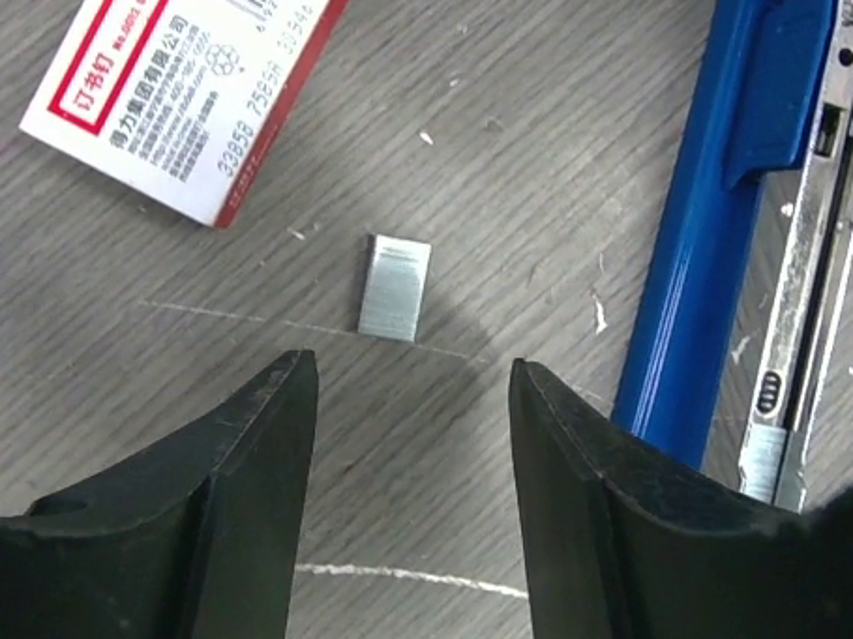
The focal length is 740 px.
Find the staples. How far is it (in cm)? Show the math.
Location: (394, 287)
Endpoints: (385, 337), (402, 241)
Size in the image = sqrt((402 - 385)^2 + (337 - 241)^2) = 97 px
True size: about 2.1 cm
Depth = focal length * true size / size in the image = 740 * 2.1 / 97 = 16.0 cm
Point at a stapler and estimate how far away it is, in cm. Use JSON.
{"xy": [717, 190], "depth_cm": 16.6}
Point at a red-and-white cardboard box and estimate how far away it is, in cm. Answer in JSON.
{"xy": [205, 23], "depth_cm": 13.2}
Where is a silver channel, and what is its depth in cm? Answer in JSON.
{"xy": [827, 208], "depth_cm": 15.0}
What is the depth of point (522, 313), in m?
0.17
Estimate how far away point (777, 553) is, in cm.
4.4
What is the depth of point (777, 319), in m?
0.15
